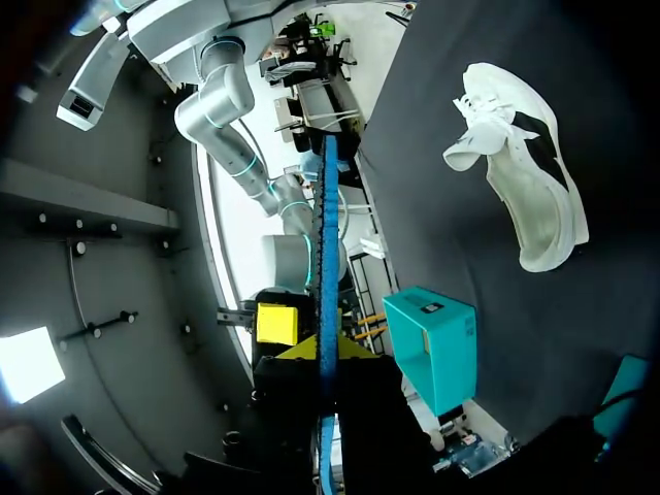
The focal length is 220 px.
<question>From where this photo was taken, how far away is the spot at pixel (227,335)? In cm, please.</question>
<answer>290.6 cm</answer>
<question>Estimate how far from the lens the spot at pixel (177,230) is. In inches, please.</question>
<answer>105.4 in</answer>
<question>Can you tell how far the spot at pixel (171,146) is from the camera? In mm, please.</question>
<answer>2703 mm</answer>
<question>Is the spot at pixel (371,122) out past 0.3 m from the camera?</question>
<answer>yes</answer>
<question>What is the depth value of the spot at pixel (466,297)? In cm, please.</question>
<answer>45.1 cm</answer>
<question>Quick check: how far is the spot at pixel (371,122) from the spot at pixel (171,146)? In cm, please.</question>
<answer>374.5 cm</answer>
